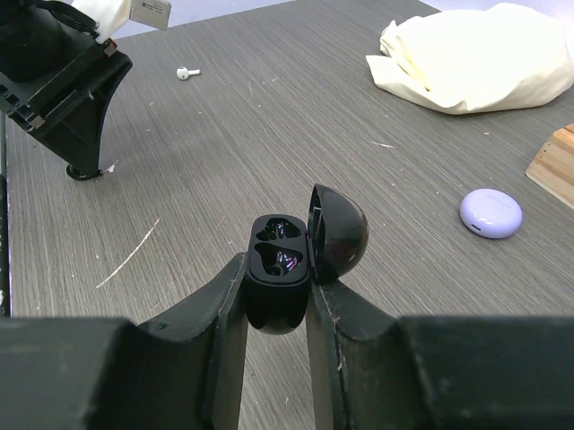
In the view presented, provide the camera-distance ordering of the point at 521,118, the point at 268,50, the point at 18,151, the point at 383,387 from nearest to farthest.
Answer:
the point at 383,387 → the point at 18,151 → the point at 521,118 → the point at 268,50

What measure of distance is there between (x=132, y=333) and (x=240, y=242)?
0.26 meters

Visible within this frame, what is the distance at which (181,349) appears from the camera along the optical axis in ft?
0.16

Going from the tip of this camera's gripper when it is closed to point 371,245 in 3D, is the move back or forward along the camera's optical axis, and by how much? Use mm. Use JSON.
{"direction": "forward", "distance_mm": 150}

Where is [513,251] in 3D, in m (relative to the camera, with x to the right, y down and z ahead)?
(0.195, 0.027, 0.294)

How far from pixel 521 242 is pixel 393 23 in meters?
0.36

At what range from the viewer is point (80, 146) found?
1.030 feet

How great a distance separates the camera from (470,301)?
0.27m

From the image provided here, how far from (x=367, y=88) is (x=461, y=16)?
14.1cm

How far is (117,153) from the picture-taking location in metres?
0.38

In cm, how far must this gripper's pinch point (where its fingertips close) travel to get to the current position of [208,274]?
14.8

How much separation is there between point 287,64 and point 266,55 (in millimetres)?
43

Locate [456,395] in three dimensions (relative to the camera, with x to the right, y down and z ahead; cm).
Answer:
(1.5, 1.5, 2.9)

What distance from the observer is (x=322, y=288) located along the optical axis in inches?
4.06

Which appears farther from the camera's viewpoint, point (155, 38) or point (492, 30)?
point (155, 38)

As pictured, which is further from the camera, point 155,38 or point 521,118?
point 155,38

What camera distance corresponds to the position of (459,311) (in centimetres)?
26.0

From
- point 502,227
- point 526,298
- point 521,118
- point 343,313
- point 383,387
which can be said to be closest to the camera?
point 383,387

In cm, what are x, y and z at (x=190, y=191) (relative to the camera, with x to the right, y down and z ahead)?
(-8.9, -2.7, 34.3)

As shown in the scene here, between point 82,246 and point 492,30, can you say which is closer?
point 82,246

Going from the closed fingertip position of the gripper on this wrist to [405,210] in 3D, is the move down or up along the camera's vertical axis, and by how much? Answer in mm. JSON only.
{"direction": "up", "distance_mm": 25}

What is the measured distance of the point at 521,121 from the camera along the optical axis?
0.41m

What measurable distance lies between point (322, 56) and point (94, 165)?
353 millimetres

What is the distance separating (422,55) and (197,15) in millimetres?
423

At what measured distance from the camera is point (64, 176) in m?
0.36

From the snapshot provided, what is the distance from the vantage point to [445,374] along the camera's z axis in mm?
30

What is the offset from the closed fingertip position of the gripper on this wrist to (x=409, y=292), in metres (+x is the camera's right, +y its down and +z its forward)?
(0.100, 0.039, 0.121)
